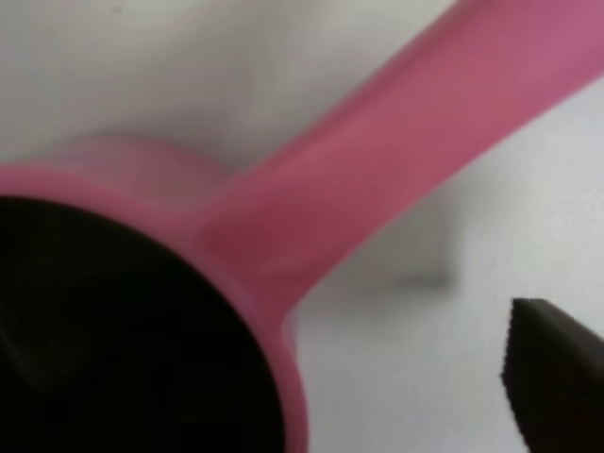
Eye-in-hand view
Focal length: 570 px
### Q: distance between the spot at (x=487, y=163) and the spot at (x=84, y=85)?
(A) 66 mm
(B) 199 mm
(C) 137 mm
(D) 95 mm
(D)

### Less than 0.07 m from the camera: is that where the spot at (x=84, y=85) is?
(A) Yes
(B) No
(B)

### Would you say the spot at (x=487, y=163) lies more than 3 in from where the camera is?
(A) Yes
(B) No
(A)

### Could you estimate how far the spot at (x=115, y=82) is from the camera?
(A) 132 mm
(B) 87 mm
(A)

